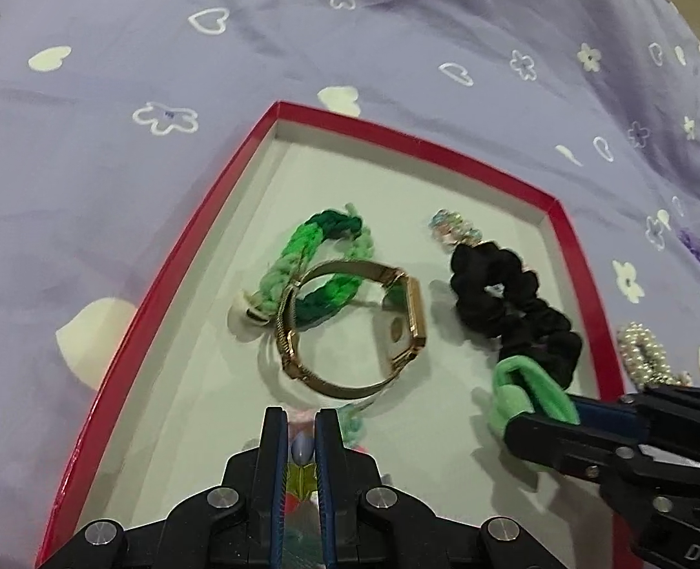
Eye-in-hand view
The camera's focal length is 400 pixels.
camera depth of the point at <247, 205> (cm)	20
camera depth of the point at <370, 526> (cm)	7
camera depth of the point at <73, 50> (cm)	22
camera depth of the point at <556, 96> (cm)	43
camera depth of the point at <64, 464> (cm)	10
